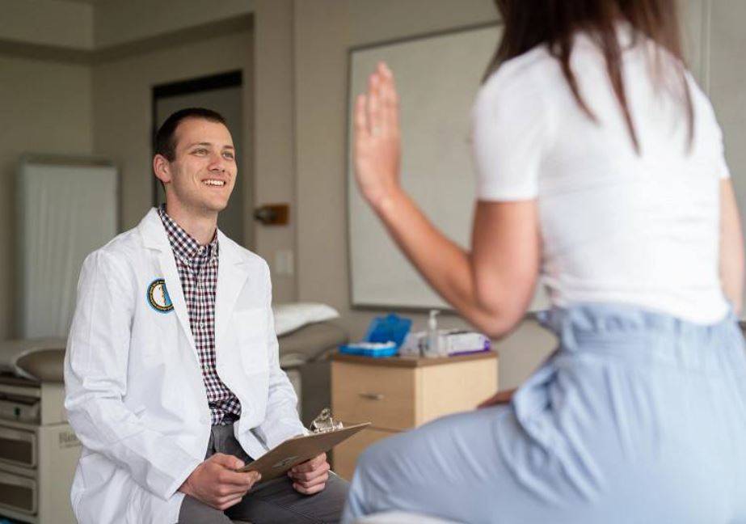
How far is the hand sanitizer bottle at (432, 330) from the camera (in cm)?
429.7
